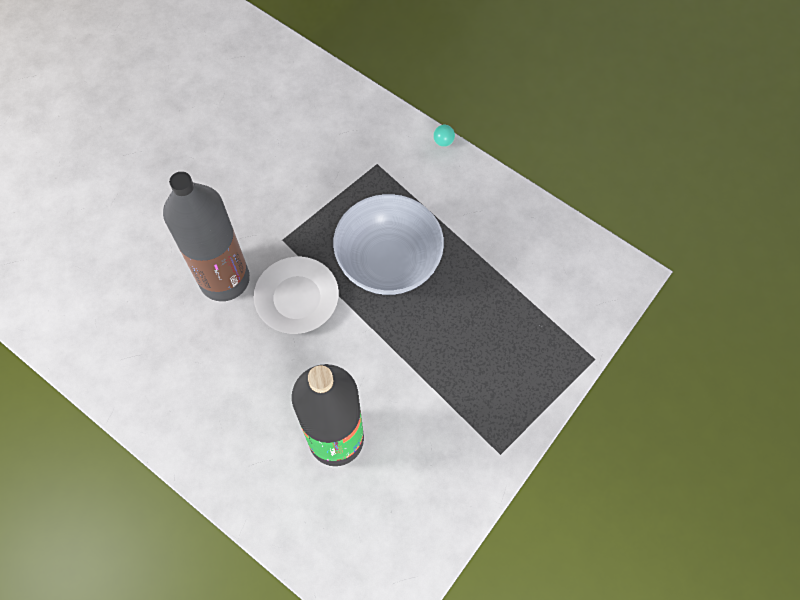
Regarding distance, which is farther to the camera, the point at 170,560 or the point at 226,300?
the point at 170,560

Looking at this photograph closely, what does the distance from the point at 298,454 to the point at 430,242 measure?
41.9 cm

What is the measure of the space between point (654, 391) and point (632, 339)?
0.165 metres

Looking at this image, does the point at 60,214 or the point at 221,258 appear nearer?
the point at 221,258

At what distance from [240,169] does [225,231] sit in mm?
308

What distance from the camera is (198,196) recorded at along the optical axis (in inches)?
43.74

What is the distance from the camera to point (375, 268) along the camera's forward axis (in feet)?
4.509

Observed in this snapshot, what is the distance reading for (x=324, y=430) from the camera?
3.401 feet

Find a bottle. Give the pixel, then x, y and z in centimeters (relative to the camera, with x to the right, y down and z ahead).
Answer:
(205, 238), at (-28.2, -8.9, 115.3)

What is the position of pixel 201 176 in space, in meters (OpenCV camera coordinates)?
(-0.362, -0.225, 1.450)

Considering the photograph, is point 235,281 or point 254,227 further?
point 254,227

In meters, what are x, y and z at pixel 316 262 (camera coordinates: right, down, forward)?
(-0.143, -0.064, 1.364)

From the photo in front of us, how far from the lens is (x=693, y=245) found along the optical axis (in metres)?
2.476

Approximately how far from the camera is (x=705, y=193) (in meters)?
2.552

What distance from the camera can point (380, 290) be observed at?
1288 mm

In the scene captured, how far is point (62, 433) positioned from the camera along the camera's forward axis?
87.29 inches

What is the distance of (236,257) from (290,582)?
1.647 feet

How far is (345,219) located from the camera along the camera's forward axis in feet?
4.430
